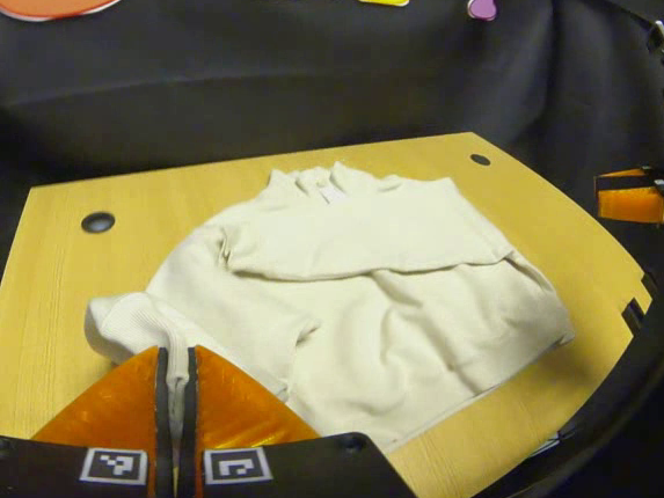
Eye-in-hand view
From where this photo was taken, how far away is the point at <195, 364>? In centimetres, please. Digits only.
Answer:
12.6
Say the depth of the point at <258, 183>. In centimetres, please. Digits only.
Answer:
61.6
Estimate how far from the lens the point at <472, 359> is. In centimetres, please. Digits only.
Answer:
38.1
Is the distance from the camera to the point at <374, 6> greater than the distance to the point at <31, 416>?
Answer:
Yes.
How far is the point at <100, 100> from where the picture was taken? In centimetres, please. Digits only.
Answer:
45.4
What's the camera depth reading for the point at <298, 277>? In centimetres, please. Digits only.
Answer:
43.0
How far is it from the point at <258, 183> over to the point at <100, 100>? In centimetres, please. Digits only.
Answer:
31.4
